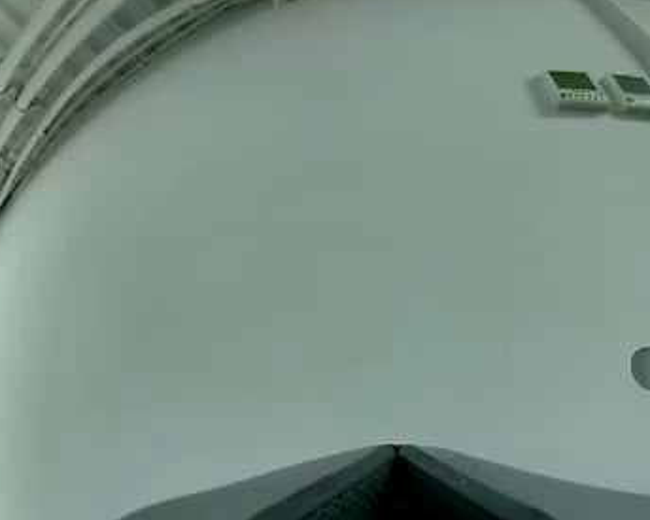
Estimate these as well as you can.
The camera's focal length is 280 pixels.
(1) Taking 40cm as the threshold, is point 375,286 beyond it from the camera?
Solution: nope
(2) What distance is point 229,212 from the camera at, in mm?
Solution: 452mm from the camera.
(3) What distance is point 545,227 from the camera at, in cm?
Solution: About 25.4cm.
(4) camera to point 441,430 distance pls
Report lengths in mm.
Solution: 218mm or so.
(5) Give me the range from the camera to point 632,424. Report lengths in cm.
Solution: The depth is 13.9cm.
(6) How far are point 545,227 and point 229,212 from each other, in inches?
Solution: That's roughly 17.0in.
